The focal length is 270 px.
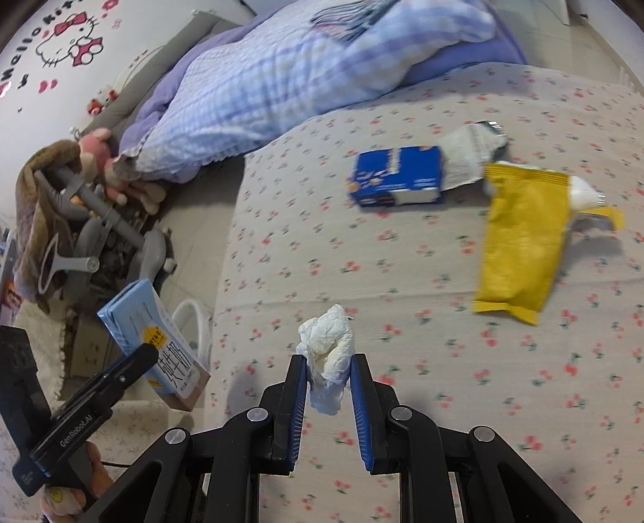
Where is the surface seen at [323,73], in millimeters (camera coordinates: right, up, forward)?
(0, 291, 347)

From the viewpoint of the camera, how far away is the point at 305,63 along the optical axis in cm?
38.3

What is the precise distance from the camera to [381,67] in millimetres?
290

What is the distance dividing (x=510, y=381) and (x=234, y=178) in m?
1.232

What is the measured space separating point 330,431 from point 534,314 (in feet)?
0.637

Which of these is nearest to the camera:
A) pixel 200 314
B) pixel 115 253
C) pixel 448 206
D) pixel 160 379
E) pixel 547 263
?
pixel 547 263

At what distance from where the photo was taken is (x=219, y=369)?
31.2 centimetres

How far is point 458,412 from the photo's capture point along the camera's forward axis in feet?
0.521

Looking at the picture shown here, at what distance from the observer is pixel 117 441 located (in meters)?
0.476

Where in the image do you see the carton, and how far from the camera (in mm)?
(150,336), 188 mm

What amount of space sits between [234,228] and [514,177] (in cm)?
38.1

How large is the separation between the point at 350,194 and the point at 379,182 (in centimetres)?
3.2

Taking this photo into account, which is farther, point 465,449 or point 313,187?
point 313,187

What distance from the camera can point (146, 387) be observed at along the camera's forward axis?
37.49 inches

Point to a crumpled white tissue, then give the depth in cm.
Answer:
[327, 349], 11.9 cm

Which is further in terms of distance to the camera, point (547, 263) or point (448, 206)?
point (448, 206)

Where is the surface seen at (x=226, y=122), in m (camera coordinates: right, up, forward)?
(-0.241, 0.359, 0.599)

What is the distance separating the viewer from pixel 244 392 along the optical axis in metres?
0.267

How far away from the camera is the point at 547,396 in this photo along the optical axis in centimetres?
12.7
